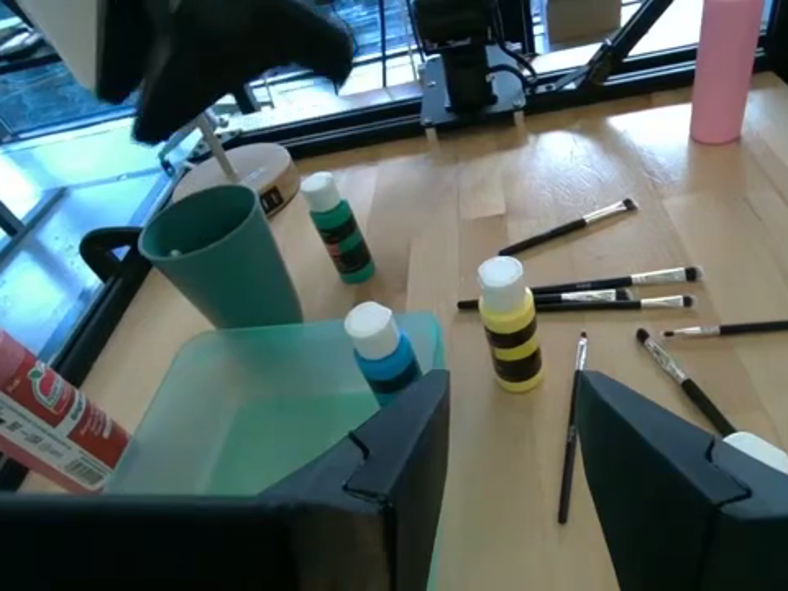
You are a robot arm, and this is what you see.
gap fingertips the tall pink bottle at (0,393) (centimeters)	32.3
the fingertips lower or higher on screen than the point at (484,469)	higher
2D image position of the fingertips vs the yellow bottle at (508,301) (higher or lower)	lower
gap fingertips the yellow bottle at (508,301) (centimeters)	20.2
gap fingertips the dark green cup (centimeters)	30.4
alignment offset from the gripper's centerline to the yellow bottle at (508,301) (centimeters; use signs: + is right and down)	(1.5, 5.0)
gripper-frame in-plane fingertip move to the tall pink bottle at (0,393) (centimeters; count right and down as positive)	(-26.7, 9.2)
